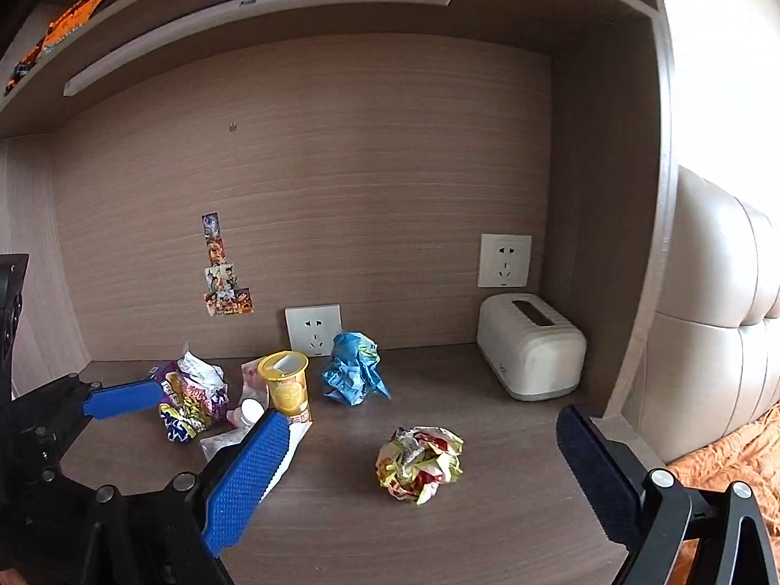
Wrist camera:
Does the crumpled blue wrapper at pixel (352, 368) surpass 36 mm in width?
yes

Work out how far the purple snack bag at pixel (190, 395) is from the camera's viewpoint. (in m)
0.316

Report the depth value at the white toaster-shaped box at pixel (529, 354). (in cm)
38.2

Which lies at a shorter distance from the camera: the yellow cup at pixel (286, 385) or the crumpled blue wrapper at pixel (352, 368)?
yellow cup

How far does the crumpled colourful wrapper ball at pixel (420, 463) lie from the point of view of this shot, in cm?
27.3

